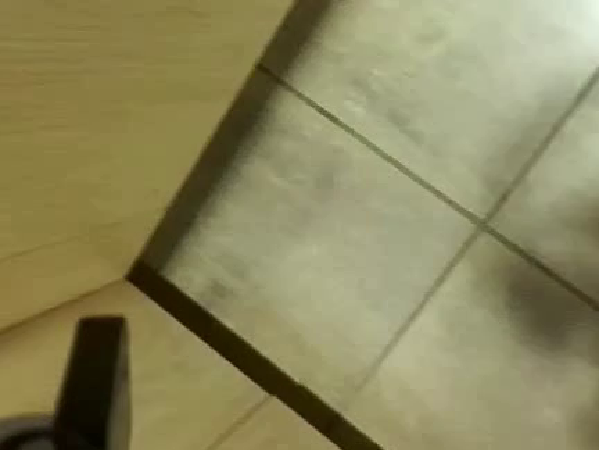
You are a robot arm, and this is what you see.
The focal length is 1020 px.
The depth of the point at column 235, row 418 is 83.9 centimetres.
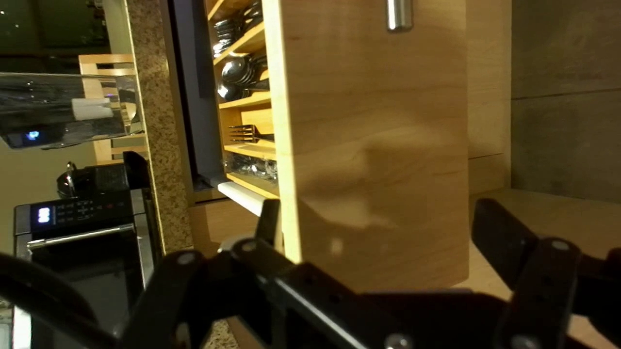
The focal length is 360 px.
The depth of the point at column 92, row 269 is 82.0 centimetres.
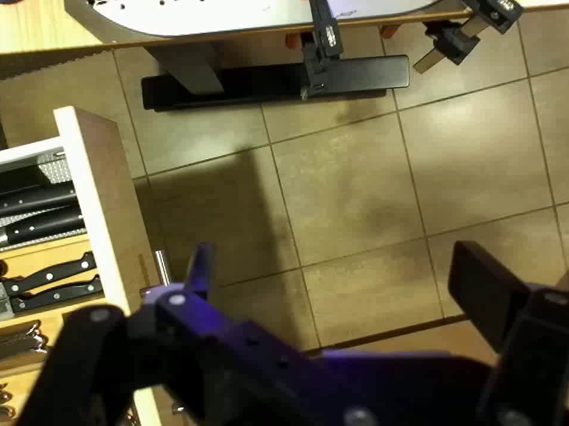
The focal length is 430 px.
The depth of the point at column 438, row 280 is 124.4 centimetres.
